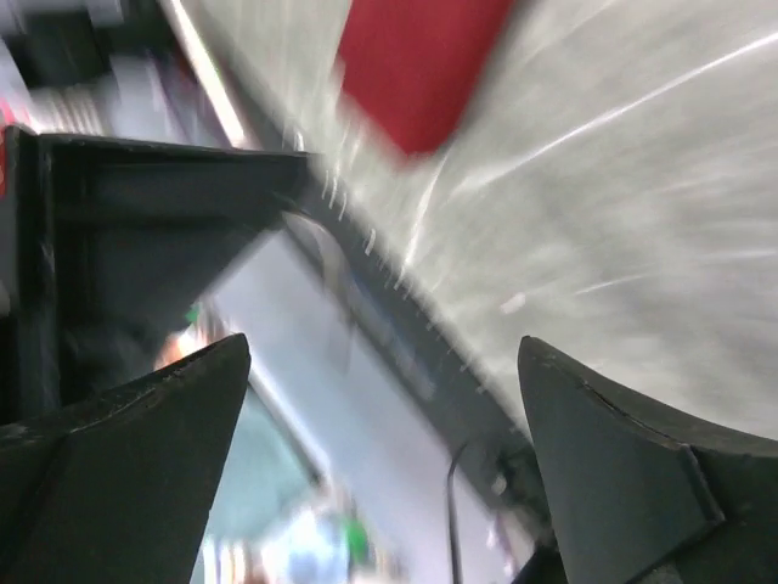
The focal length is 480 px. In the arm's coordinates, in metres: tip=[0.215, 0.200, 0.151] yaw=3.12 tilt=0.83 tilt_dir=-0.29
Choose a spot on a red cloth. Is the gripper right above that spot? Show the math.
Red cloth: at (415, 55)
Going straight down, the gripper lands at: (606, 200)
Gap right in the image ≈ -0.103 m
Gap up in the image ≈ 0.050 m
Image right, in the arm's axes = (cos(yaw), sin(yaw)) = (cos(3.12), sin(3.12)) = (-1.000, 0.022)
Image up, in the arm's axes = (-sin(yaw), cos(yaw)) = (-0.022, -1.000)
Move = gap right × image right + gap up × image up = -0.103 × (-1.000, 0.022) + 0.050 × (-0.022, -1.000) = (0.102, -0.052) m
New position = tip + move = (0.215, 0.200) + (0.102, -0.052) = (0.317, 0.148) m
Distance to move = √(0.102² + (-0.052)²) = 0.114 m
Lined up (within 0.02 m)? 0.114 ≥ 0.02, so no
